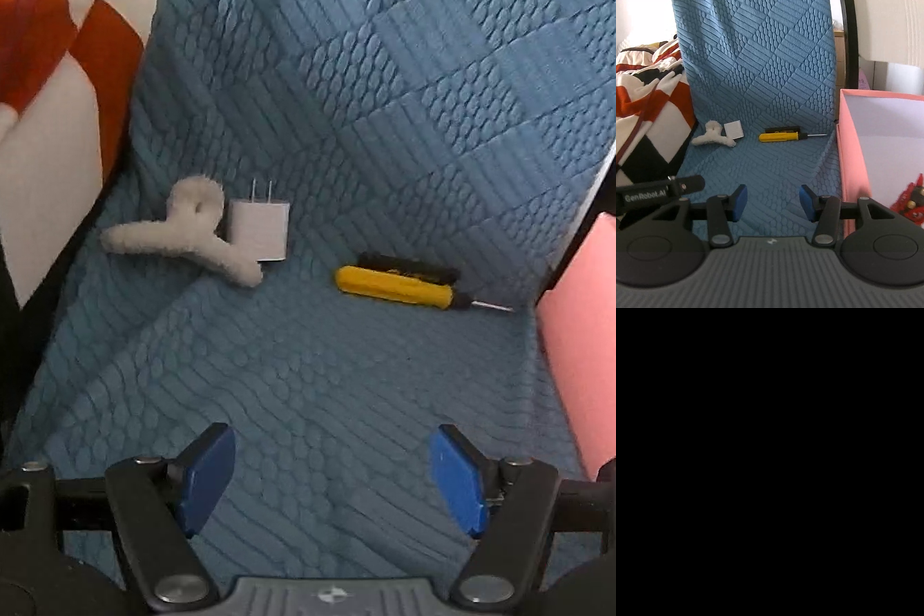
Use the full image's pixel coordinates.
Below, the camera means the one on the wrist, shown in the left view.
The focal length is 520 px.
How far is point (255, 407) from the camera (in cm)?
28.5
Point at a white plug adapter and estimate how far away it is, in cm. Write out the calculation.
Position in the image: (258, 226)
Opposite edges: (228, 219), (288, 225)
Size in pixels = √((288 - 228)² + (225 - 219)²) = 60 px
True size ≈ 4.3 cm
Distance from the camera = focal length · true size / size in pixels = 520 · 4.3 / 60 = 37.3 cm
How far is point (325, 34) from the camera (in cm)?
31.2
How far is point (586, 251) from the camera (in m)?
0.386
